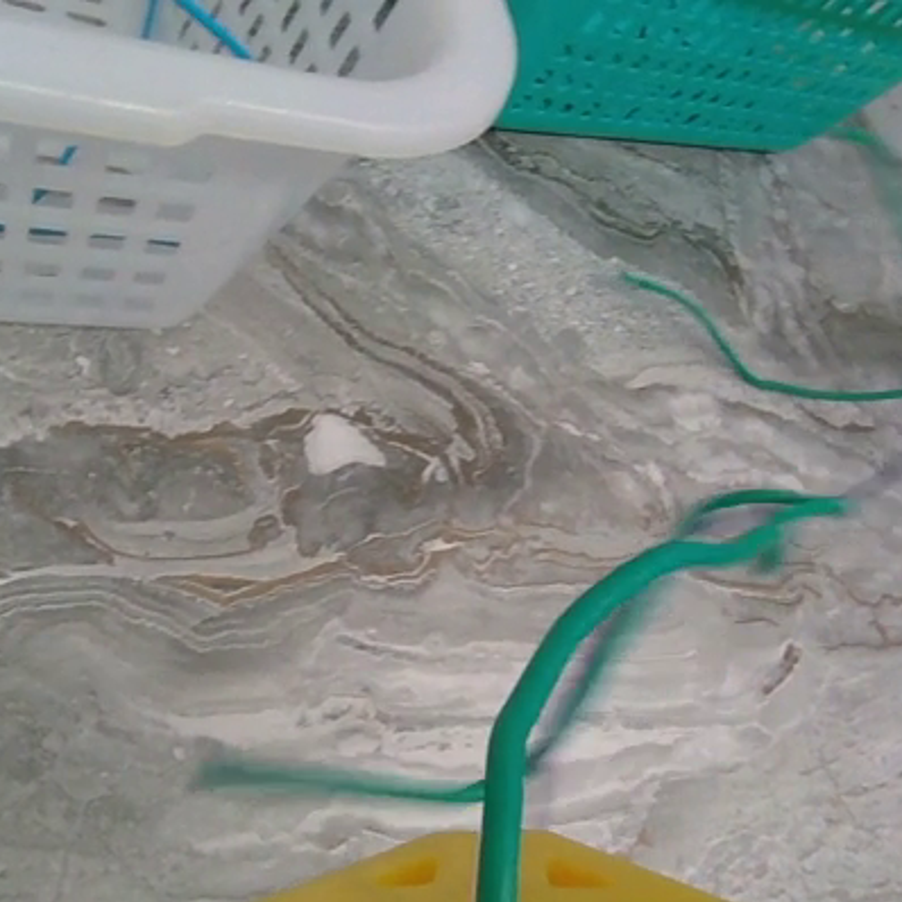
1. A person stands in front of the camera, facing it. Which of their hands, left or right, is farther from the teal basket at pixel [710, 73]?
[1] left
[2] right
[2] right
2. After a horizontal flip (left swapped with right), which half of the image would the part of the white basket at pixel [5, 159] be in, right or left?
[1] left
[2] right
[2] right
